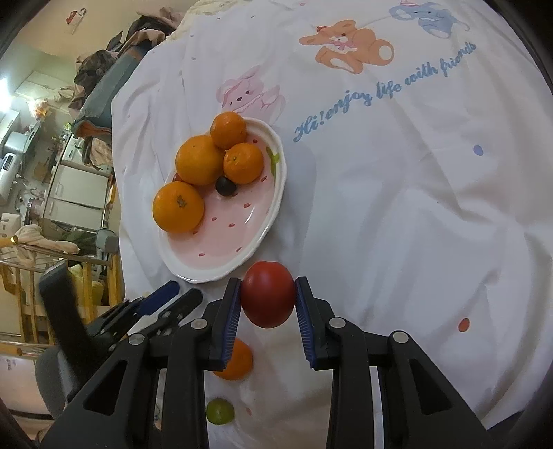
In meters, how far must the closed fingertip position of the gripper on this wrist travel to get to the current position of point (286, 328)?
0.064

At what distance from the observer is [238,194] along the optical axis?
0.774 feet

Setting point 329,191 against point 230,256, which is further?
point 230,256

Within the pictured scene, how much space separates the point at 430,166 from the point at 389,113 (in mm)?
62

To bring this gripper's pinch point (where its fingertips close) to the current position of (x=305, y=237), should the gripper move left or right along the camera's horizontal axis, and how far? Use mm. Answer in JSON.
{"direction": "right", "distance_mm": 29}

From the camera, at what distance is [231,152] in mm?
211

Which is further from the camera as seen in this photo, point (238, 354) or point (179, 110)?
point (179, 110)

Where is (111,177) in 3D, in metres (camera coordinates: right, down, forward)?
(-1.940, -0.655, 2.062)

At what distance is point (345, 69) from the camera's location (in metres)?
0.174

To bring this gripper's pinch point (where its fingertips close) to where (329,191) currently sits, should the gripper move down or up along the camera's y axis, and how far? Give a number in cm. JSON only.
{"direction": "up", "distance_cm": 6.7}

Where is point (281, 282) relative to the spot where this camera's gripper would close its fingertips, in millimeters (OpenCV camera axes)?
(6, -9, -20)

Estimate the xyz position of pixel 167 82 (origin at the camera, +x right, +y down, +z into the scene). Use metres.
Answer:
(-0.264, -0.385, 0.412)

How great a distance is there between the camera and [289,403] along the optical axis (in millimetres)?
135

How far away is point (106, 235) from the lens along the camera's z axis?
1.512 m

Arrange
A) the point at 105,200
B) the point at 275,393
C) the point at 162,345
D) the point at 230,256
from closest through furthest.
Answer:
the point at 162,345, the point at 275,393, the point at 230,256, the point at 105,200

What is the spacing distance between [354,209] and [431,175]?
0.239 ft

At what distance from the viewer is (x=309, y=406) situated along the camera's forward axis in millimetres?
127

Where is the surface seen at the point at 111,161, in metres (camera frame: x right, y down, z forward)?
(-0.648, -0.283, 0.669)

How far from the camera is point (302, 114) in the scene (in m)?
0.198

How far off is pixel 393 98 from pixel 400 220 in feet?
0.395

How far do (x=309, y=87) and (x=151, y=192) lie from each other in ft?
0.934

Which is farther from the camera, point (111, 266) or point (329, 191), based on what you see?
point (111, 266)

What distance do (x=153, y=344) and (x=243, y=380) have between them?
146 mm

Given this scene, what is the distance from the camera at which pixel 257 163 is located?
0.208 metres

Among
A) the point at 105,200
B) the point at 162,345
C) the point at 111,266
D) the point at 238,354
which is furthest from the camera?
the point at 105,200

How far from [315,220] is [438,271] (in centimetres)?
10.6

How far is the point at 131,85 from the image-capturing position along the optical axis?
16.13 inches
